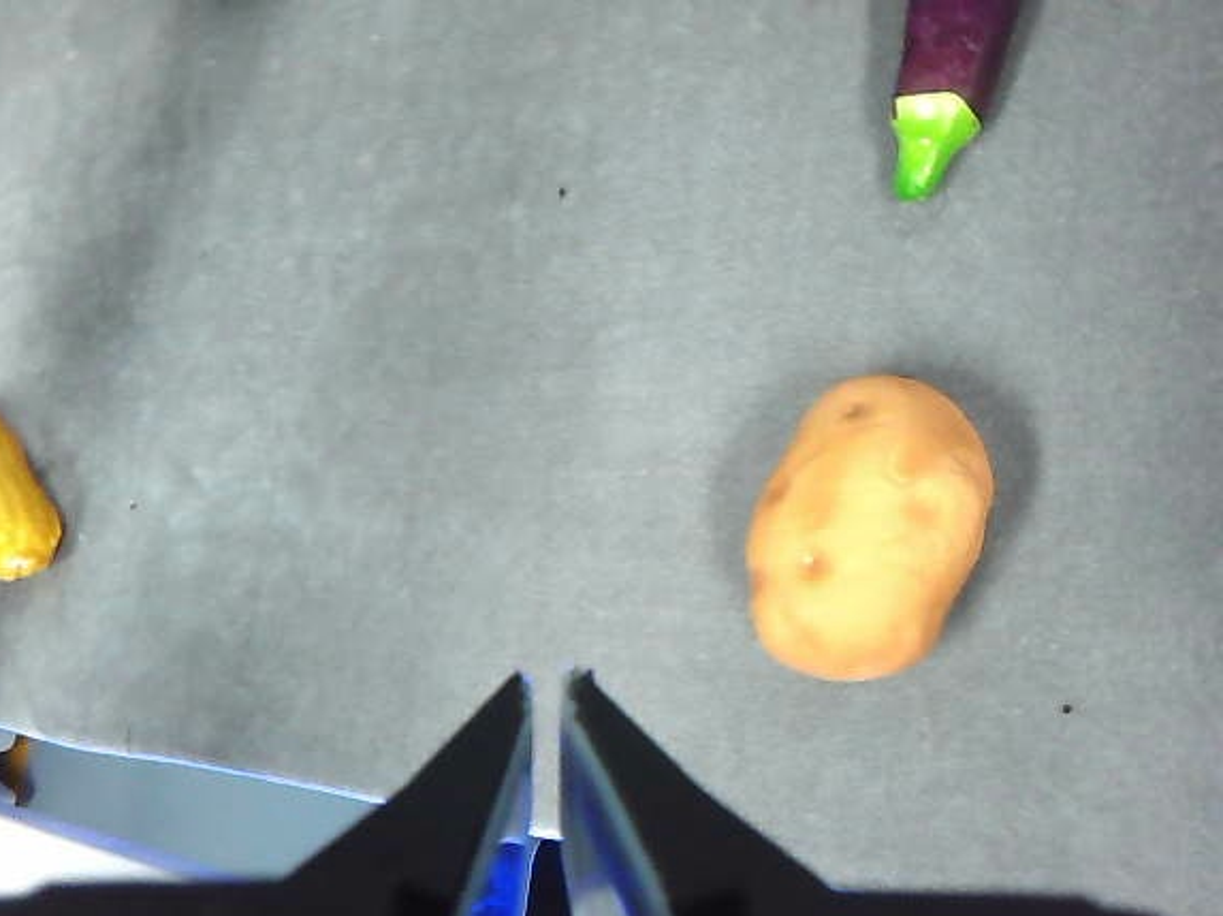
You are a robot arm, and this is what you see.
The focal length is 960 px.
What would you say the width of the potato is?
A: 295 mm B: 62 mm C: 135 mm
B
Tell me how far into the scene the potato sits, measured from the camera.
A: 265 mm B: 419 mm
A
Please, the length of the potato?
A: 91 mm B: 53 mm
A
